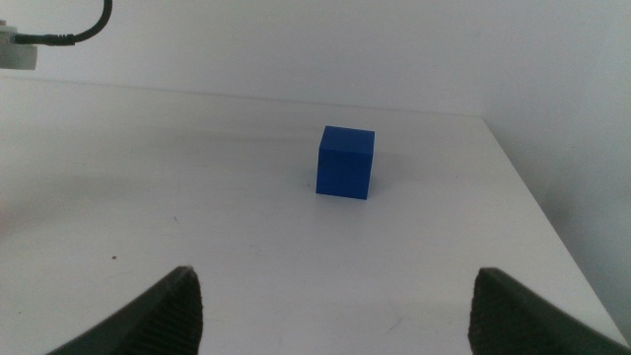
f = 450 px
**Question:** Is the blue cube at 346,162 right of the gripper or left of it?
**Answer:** Going by the photo, right.

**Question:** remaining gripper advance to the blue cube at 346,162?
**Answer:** Looks like 29.9 centimeters.

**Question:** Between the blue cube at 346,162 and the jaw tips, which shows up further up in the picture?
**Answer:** In the picture, the blue cube at 346,162 appears further up.

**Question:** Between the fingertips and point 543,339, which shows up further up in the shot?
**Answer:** The fingertips are further up in the shot.

